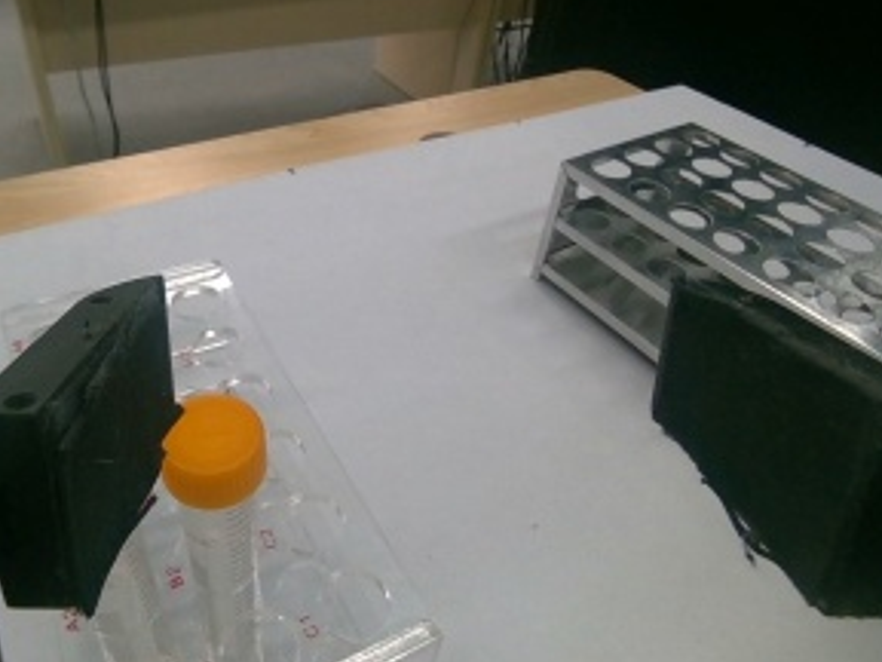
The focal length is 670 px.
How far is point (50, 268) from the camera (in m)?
0.357
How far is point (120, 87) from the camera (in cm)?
212.1
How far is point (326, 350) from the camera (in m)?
0.321
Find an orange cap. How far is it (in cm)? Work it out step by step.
Pixel: (212, 467)
Edge pixels: (214, 393), (214, 507)
Span in pixels = 507 - 393 = 114 px
Physical span ~ 2.2 cm
Depth = focal length * physical span / span in pixels = 670 * 2.2 / 114 = 12.9 cm
